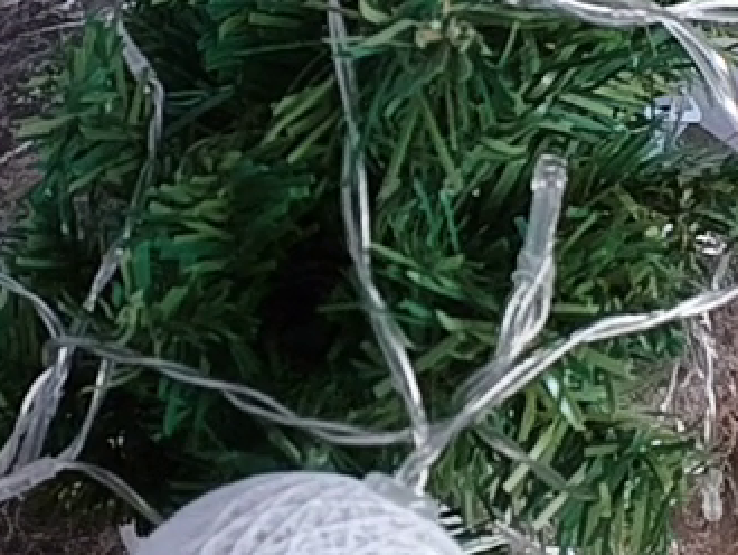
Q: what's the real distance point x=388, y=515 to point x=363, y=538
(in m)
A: 0.005
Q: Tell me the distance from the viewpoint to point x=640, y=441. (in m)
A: 0.142
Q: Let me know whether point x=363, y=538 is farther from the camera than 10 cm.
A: No.
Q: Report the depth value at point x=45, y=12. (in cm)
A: 48.1
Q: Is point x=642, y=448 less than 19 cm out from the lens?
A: Yes.
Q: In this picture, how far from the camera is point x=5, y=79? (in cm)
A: 42.8
